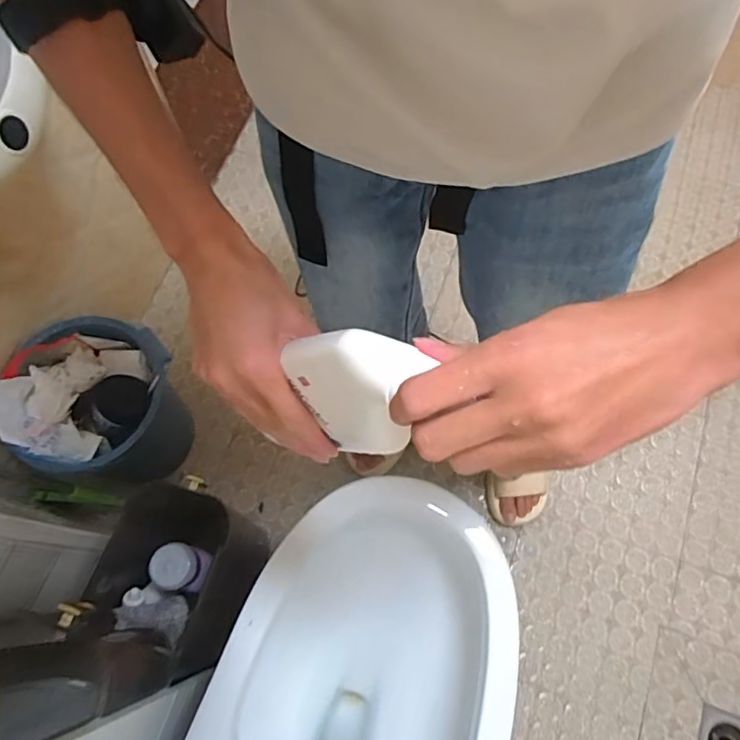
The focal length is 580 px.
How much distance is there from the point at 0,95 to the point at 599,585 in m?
1.205

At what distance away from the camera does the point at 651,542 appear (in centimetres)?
113.3

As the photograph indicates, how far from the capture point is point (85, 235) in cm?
108.7

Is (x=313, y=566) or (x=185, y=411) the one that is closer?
(x=313, y=566)

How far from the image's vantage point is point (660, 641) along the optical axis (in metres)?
1.064

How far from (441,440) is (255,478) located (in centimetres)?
99.2

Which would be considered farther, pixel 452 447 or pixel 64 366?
pixel 64 366

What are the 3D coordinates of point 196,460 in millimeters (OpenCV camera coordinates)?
(-357, 186, 1190)

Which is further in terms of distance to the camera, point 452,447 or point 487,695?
point 487,695

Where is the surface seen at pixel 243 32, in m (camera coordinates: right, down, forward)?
(-0.086, -0.231, 0.402)

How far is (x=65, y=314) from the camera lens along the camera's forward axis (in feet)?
3.556

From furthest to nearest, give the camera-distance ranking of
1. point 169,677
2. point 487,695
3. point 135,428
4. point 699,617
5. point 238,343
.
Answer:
point 699,617 > point 135,428 > point 169,677 > point 487,695 > point 238,343

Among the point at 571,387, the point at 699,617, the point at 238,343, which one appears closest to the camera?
the point at 571,387

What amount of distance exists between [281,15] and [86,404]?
77.1 centimetres

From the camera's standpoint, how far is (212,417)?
1.230 metres

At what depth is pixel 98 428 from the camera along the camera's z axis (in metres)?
0.949

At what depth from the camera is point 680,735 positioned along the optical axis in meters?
1.010

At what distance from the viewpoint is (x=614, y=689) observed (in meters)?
1.033

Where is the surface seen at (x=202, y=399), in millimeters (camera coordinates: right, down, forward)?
(-357, 64, 1234)

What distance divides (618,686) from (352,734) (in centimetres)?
50.6

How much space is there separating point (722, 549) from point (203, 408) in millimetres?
1088

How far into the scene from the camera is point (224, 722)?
66.1cm

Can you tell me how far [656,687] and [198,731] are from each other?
83.0 centimetres
